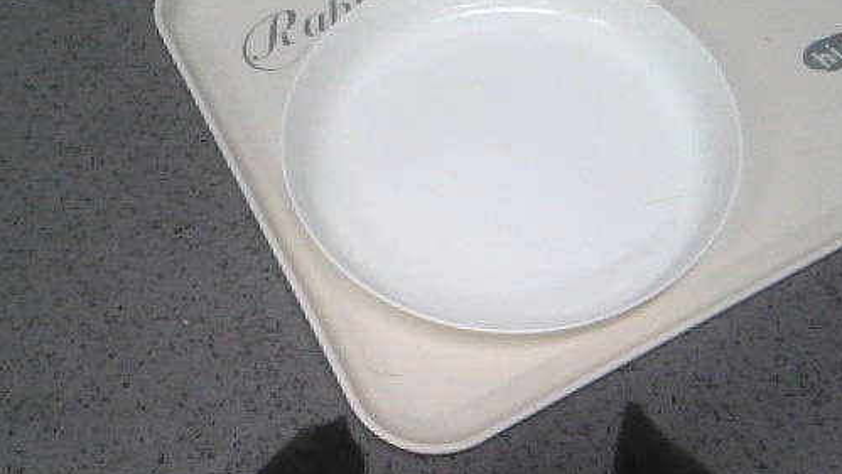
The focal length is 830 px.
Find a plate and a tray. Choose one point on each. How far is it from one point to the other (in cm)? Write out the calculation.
Plate: at (512, 137), depth ≈ 35.4 cm
Tray: at (831, 27), depth ≈ 38.4 cm
Offset in the image plane ≈ 15.8 cm
Depth offset = 38.4 - 35.4 = 3.0 cm
Total distance = sqrt(offset in the image plane^2 + depth offset^2) = sqrt(15.8^2 + 3.0^2) = 16.1 cm
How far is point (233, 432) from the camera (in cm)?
29.7
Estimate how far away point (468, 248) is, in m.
0.33
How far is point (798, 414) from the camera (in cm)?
30.1
